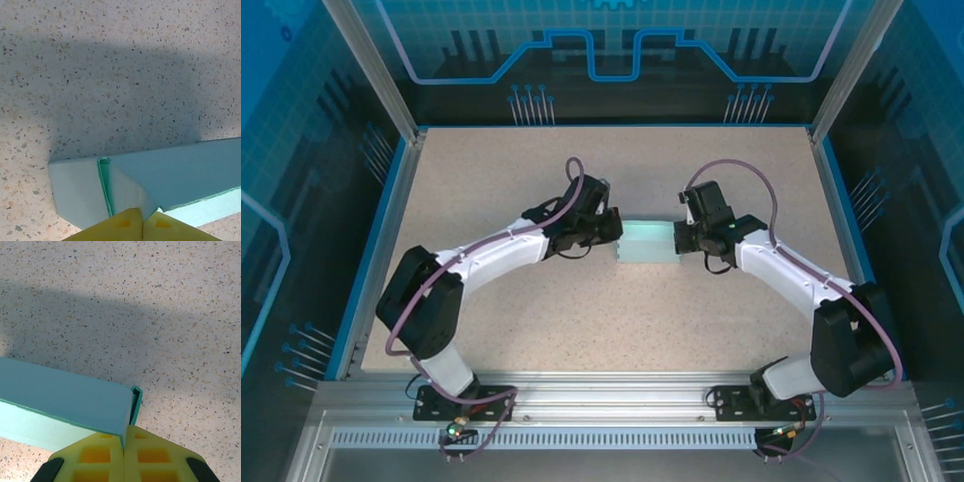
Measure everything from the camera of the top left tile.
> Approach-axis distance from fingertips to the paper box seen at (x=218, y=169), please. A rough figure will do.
about 4 centimeters
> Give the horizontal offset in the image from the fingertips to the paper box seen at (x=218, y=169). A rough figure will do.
4 centimeters right
